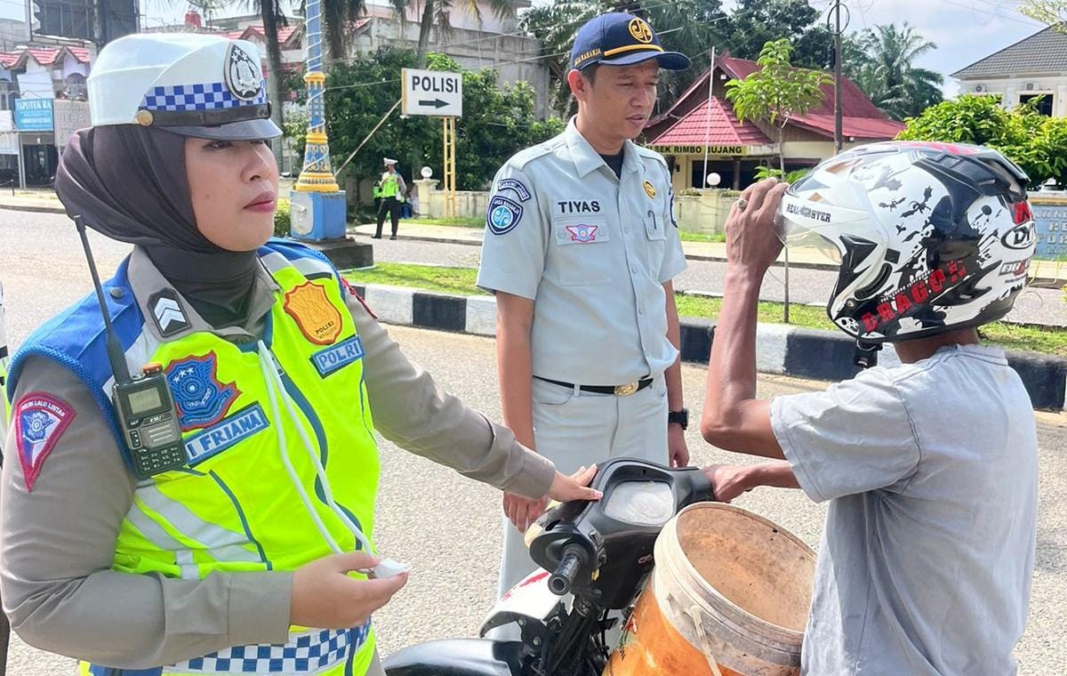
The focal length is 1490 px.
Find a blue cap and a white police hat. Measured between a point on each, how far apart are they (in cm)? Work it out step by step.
Blue cap: pixel (621, 44), depth ≈ 317.2 cm
White police hat: pixel (182, 86), depth ≈ 186.2 cm
Difference in the image plane ≈ 69.9 cm
Depth difference = 317.2 − 186.2 = 131.0 cm
Straight-line distance = √(difference in the image plane² + depth difference²) = √(69.9² + 131.0²) = 148.5 cm
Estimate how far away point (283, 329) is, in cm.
196.4
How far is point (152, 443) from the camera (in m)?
1.786
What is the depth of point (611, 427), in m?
3.170
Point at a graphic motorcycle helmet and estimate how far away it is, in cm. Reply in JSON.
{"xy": [914, 235], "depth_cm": 195.2}
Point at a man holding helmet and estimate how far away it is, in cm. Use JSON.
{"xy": [897, 421], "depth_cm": 192.9}
